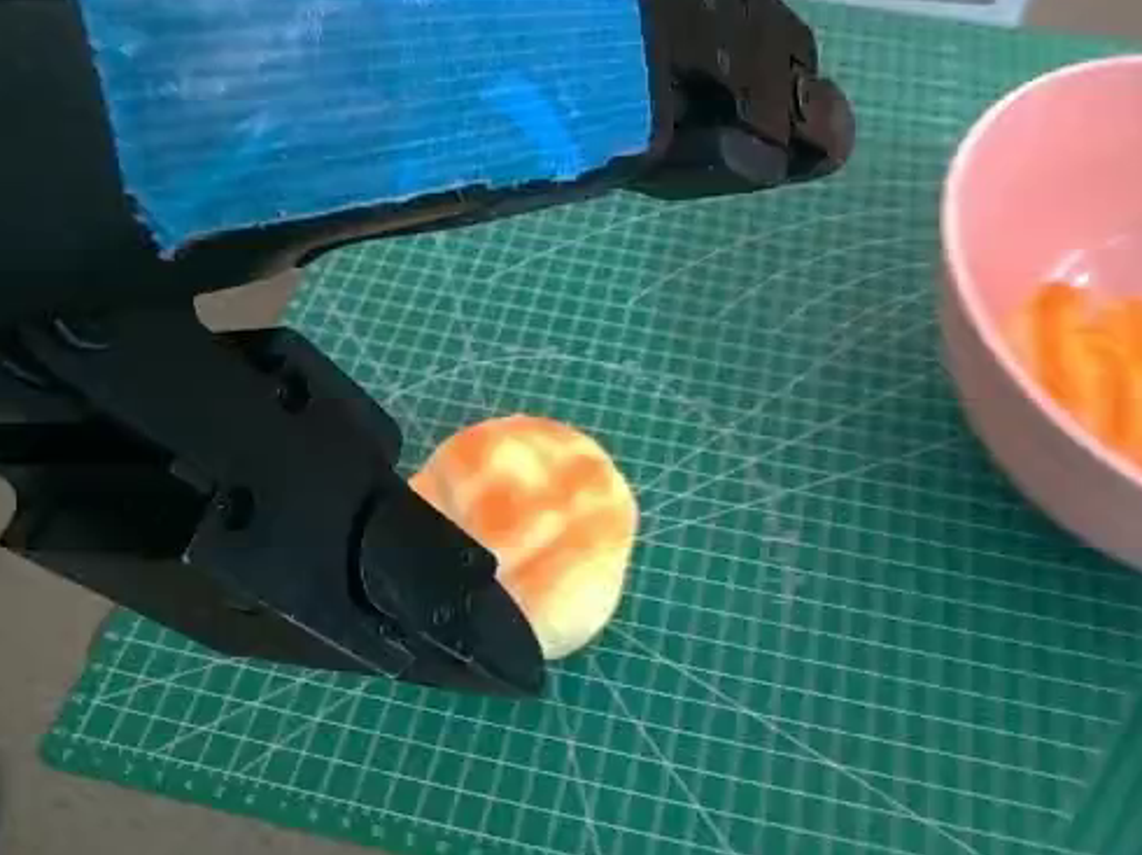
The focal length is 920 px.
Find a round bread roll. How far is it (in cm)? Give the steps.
Position in the image: (537, 492)
Opposite edges: (473, 424), (615, 606)
Size in the image = √((615 - 473)² + (606 - 424)²) = 231 px
Physical size ≈ 7.2 cm
Depth = focal length · physical size / size in the image = 920 · 7.2 / 231 = 28.7 cm
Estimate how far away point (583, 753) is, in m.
0.274
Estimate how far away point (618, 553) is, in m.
0.279
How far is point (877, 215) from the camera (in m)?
0.407
